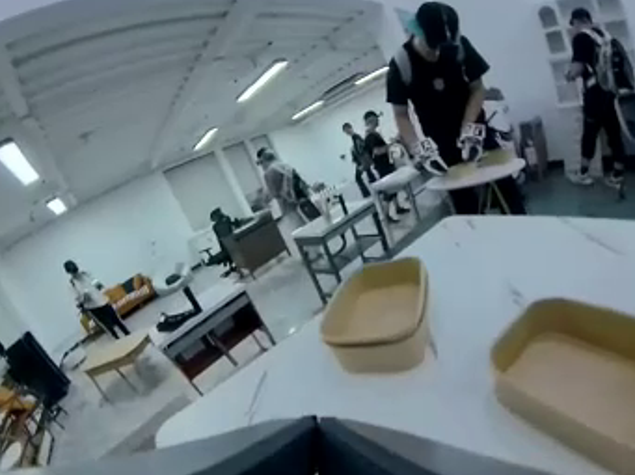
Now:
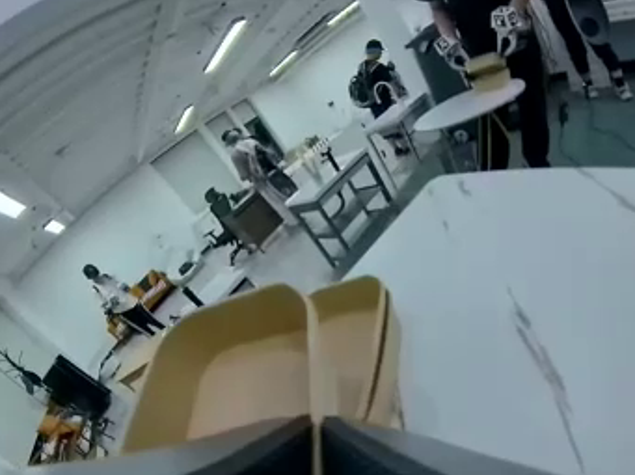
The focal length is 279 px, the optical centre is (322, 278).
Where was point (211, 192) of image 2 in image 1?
[216, 212]
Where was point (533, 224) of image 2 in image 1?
[521, 247]
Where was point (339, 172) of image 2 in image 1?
[347, 216]
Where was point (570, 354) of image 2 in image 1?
hidden
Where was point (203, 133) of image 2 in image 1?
[219, 156]
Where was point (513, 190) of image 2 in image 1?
[508, 228]
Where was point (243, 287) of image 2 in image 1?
[240, 300]
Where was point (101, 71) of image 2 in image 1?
[146, 72]
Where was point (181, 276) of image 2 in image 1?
[167, 286]
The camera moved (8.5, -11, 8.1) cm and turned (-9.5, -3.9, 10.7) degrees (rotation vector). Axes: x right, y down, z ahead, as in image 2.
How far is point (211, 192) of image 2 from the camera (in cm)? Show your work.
Same point in image 1: (216, 212)
Lens distortion: too large to triangulate
Estimated depth ≈ 391.6 cm
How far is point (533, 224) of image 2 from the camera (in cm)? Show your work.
Same point in image 1: (521, 247)
Lens distortion: too large to triangulate
Estimated depth ≈ 26.4 cm
